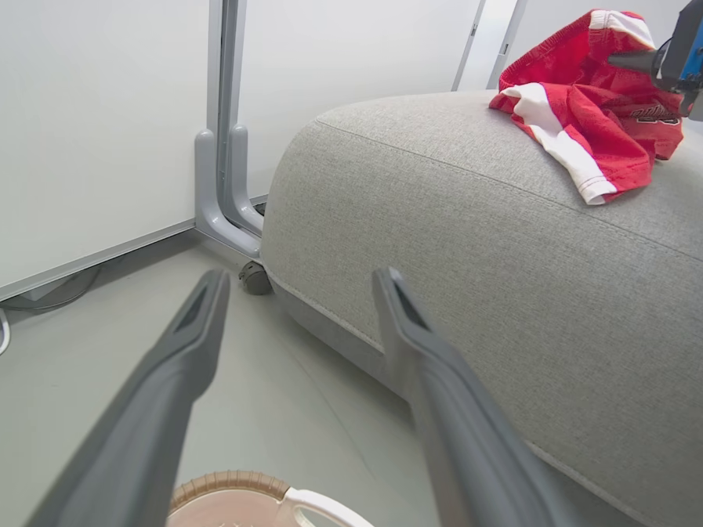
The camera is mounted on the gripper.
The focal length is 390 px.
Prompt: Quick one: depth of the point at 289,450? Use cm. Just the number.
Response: 45.8

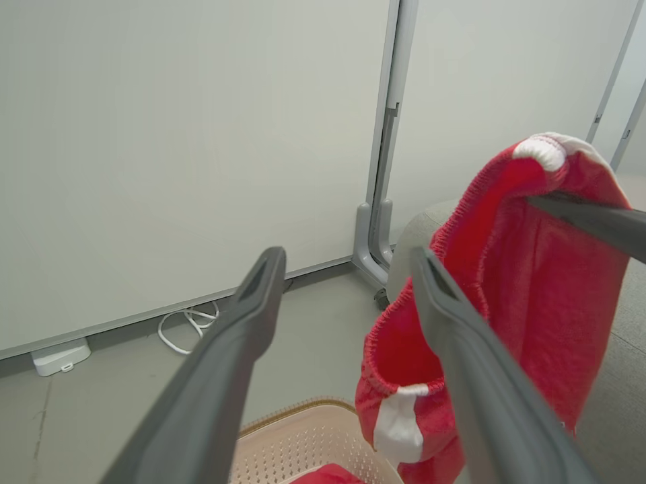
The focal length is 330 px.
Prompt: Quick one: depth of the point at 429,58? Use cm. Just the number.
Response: 76.2

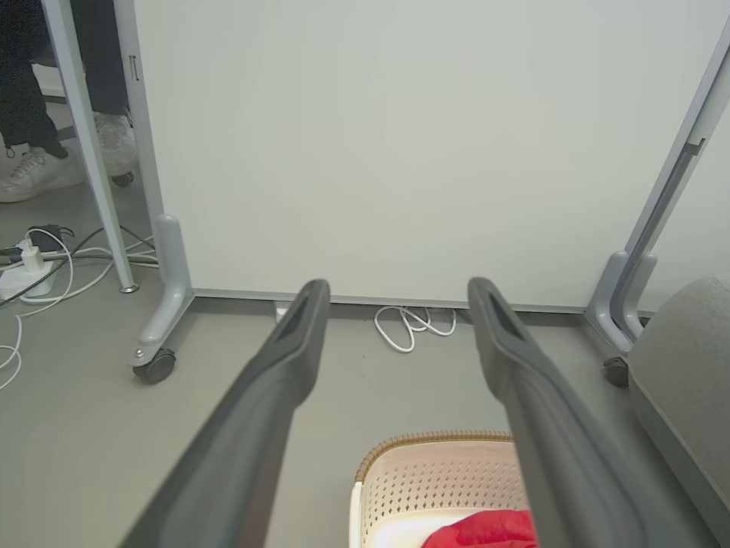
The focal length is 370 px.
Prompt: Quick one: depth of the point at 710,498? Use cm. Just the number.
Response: 45.4

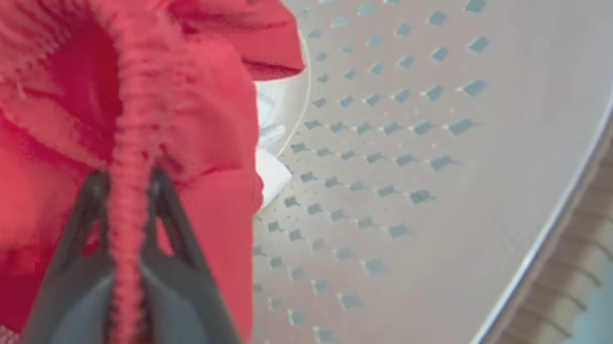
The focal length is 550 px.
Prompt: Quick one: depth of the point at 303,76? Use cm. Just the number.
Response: 24.6

